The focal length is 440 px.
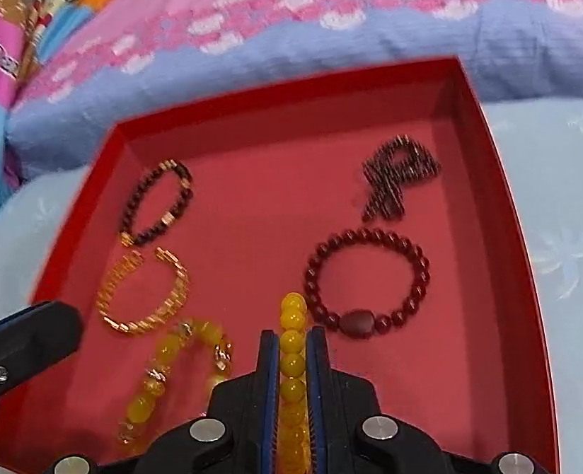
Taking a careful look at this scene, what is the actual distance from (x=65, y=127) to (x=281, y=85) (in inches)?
10.22

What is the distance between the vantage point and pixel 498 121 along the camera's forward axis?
25.5cm

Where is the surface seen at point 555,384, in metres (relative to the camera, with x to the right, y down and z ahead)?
(0.112, 0.063, 0.154)

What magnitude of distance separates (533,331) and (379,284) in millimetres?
90

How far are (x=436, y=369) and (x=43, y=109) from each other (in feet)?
1.447

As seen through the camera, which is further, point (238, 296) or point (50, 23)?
point (50, 23)

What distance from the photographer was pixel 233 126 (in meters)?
0.291

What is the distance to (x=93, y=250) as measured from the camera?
0.263m

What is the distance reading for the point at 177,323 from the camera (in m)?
0.230

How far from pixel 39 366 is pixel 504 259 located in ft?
0.594

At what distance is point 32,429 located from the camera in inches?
7.50

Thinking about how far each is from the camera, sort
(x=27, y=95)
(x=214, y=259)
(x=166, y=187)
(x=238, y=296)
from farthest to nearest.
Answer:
1. (x=27, y=95)
2. (x=166, y=187)
3. (x=214, y=259)
4. (x=238, y=296)

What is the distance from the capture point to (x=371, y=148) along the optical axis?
271 mm

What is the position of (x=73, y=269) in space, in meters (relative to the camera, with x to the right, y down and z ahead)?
(-0.132, 0.020, 0.244)

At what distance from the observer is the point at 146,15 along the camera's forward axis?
0.466m

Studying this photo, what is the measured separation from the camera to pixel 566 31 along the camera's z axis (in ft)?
0.826

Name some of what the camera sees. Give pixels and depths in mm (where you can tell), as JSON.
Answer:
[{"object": "tray", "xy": [518, 257], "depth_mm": 150}, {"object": "chunky bracelet", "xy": [179, 377]}, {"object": "red bracelet", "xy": [366, 281]}, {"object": "gold bangle", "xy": [143, 292]}, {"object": "bead bracelet", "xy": [292, 398]}]

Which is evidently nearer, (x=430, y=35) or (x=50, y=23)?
(x=430, y=35)
